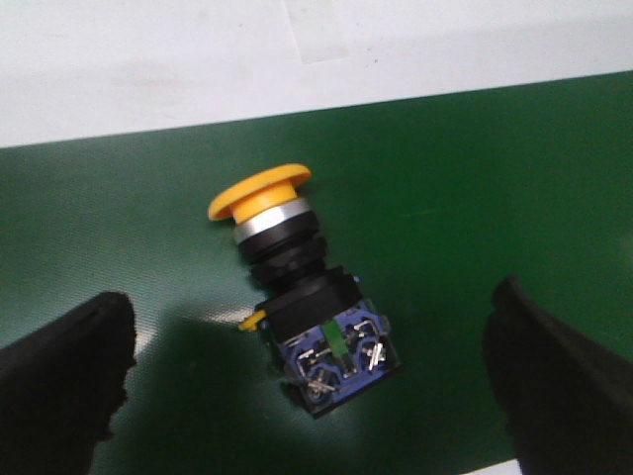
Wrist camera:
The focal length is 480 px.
Operator: The surface at (397, 61) is how far from the camera?
Robot: It's roughly 0.275 m from the lens.
Operator: Work out how far the surface at (421, 215) is from the surface at (585, 358).
Robot: I'd say 0.131 m.
Operator: what is distance of the surface at (597, 402) to the camera
Robot: Maybe 0.070 m.
Operator: How much distance separates the camera from the surface at (433, 226)?
Robot: That's 0.204 m.
Operator: Camera-to-surface at (421, 215) range?
Robot: It's roughly 0.204 m from the lens.
Operator: Is the surface at (585, 358) in front of the surface at (485, 380), as seen from the camera? Reply YES or NO.
Robot: YES.
Operator: Using depth, how far is the surface at (276, 433) from the surface at (397, 61)?
Robot: Roughly 0.202 m.
